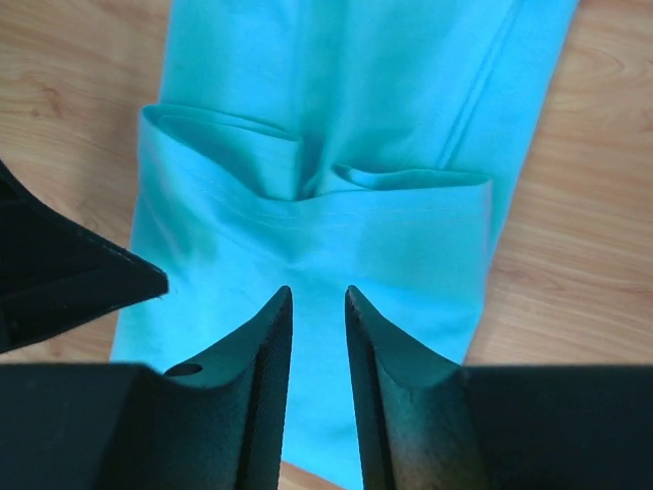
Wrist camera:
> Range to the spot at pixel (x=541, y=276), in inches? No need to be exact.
About 8 inches.
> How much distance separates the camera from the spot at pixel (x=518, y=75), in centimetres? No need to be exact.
About 20 centimetres.
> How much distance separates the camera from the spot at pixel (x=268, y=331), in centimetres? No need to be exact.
About 10 centimetres.
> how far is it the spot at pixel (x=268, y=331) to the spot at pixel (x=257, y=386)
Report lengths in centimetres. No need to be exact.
About 3 centimetres.
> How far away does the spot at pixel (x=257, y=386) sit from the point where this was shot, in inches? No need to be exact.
About 3 inches.
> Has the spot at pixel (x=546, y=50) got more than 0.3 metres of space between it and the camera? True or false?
False.
